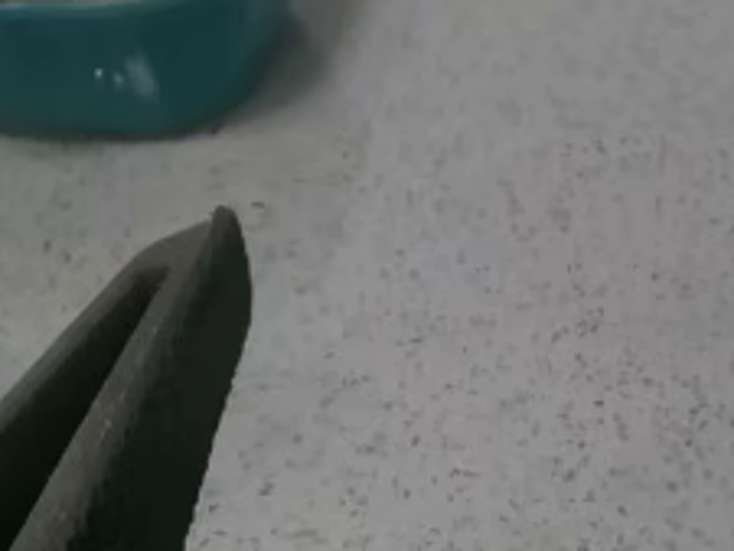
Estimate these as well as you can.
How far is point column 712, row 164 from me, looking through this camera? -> 16.6in
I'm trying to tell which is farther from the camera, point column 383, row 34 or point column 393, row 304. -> Point column 383, row 34
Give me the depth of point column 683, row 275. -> 14.8in
